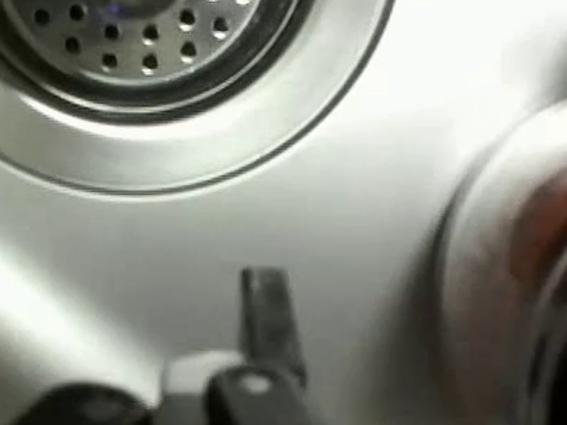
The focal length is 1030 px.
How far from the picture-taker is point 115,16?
0.23m

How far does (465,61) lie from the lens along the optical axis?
24.0 centimetres

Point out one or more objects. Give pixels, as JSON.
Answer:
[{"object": "cup", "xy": [504, 298]}]

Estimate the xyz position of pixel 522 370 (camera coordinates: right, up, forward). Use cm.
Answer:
(3.6, -2.4, 15.9)

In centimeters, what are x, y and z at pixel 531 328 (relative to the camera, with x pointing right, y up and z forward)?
(3.7, -1.8, 15.7)

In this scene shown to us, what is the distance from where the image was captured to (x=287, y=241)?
9.47 inches

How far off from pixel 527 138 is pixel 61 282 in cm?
10.9

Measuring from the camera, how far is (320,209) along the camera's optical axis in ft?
0.79

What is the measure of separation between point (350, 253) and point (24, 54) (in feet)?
0.29

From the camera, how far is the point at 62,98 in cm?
23.6

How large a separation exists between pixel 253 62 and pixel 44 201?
58mm

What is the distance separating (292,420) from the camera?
4.68 inches

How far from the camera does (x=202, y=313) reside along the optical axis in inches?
9.48

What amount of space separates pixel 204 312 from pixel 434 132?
67mm

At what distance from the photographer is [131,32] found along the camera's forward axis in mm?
235
